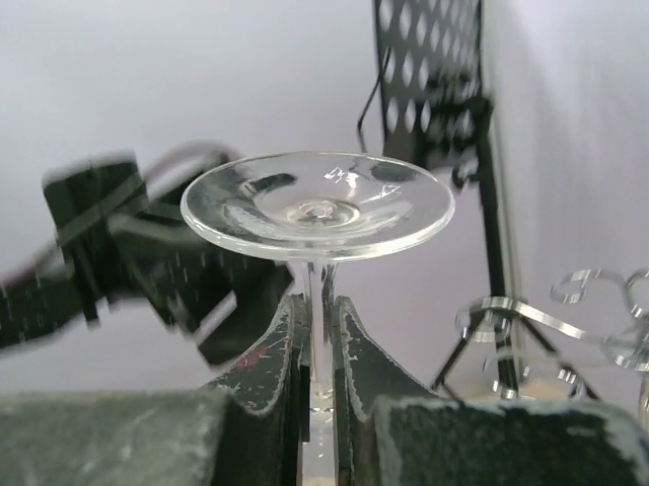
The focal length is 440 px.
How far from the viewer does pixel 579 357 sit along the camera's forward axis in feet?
2.473

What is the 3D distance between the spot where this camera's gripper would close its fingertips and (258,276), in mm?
190

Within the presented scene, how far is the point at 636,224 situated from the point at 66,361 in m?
0.860

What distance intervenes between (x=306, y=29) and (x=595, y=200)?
1.747 feet

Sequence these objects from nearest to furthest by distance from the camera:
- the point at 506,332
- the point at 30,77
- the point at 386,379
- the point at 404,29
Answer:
the point at 386,379
the point at 404,29
the point at 506,332
the point at 30,77

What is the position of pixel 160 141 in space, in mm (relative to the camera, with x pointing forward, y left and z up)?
(667, 247, 154)

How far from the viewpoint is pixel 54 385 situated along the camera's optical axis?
0.658m

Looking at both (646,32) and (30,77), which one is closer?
(646,32)

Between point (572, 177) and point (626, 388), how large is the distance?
347mm

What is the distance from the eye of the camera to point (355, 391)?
7.3 cm

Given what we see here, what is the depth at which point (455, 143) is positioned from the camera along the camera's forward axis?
1.687ft

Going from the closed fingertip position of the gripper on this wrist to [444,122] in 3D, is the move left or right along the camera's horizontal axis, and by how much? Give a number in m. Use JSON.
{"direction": "right", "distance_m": 0.140}

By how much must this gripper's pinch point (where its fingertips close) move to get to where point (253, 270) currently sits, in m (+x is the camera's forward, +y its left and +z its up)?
(0.184, 0.053, 0.000)

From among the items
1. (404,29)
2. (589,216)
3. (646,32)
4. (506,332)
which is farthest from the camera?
(589,216)

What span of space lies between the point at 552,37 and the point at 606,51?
4.06 inches

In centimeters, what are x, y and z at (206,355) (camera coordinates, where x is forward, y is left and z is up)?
(28.6, 7.7, -7.4)

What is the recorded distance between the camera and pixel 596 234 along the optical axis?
26.65 inches

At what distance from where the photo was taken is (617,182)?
0.626 metres

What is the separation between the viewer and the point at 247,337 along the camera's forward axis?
0.900 ft

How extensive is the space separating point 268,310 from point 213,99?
1.614 feet

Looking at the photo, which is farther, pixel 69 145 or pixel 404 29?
pixel 69 145

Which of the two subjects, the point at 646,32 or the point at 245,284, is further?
the point at 646,32

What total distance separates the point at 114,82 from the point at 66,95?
67 millimetres

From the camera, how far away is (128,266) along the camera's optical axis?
0.913 ft

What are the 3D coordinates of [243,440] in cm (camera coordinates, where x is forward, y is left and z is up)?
(3.9, 0.7, -1.8)

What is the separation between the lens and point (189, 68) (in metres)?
0.668

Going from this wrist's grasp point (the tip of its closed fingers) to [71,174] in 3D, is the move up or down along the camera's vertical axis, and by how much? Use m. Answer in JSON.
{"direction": "up", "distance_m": 0.074}
